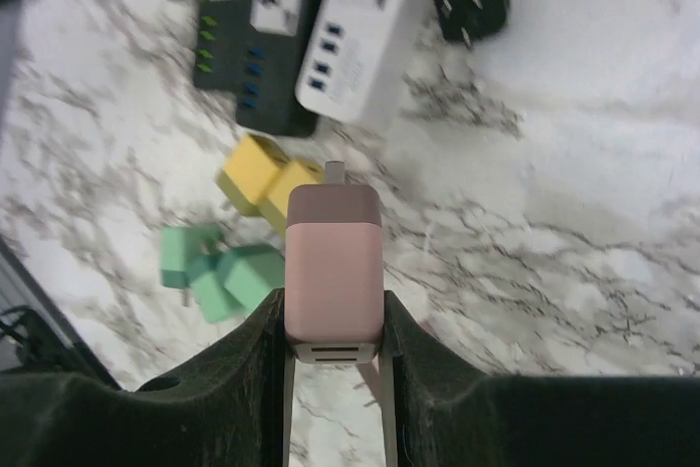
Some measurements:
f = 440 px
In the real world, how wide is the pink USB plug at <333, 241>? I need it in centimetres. ~2.5 centimetres.
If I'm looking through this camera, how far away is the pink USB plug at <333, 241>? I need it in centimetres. ~11.4 centimetres.
